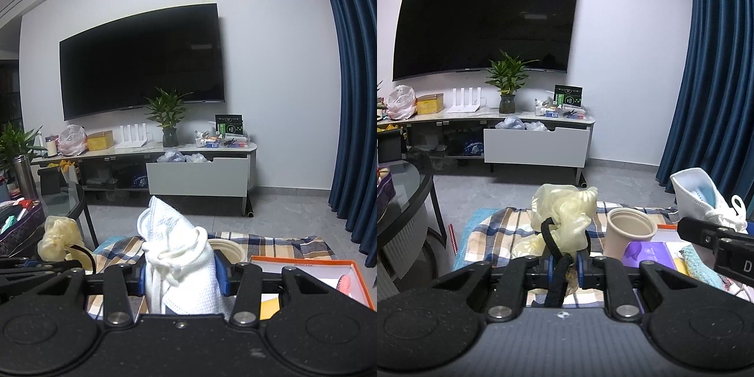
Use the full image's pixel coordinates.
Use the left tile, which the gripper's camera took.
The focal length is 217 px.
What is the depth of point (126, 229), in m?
1.358
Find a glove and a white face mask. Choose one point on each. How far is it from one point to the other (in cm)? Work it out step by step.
Glove: pixel (59, 240), depth ≈ 17.0 cm
White face mask: pixel (180, 255), depth ≈ 10.8 cm
Difference across the image ≈ 10.8 cm
Depth difference = 17.0 - 10.8 = 6.2 cm
Straight-line distance = sqrt(difference across the image^2 + depth difference^2) = sqrt(10.8^2 + 6.2^2) = 12.5 cm
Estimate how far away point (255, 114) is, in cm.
143.5
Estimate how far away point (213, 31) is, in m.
1.158
